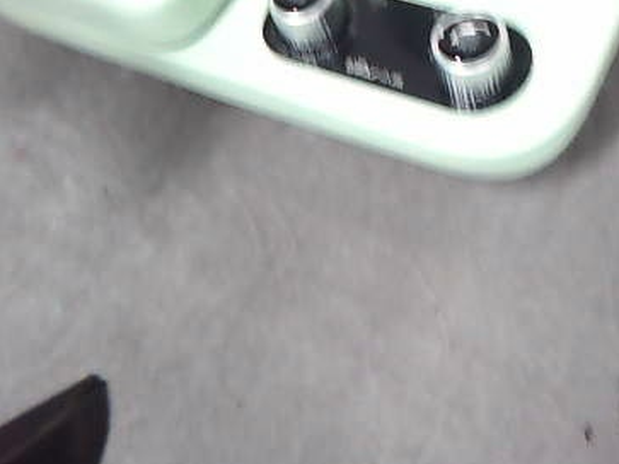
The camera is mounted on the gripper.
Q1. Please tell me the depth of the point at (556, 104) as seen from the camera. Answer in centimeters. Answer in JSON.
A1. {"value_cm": 31.5}

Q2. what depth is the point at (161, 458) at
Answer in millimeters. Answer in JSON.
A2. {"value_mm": 364}

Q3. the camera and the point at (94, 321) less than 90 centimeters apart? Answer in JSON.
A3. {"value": true}

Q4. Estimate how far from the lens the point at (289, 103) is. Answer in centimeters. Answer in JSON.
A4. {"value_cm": 36.3}

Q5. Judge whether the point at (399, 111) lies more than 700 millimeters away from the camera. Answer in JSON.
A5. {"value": false}

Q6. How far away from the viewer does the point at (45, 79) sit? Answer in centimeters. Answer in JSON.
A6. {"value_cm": 48.7}

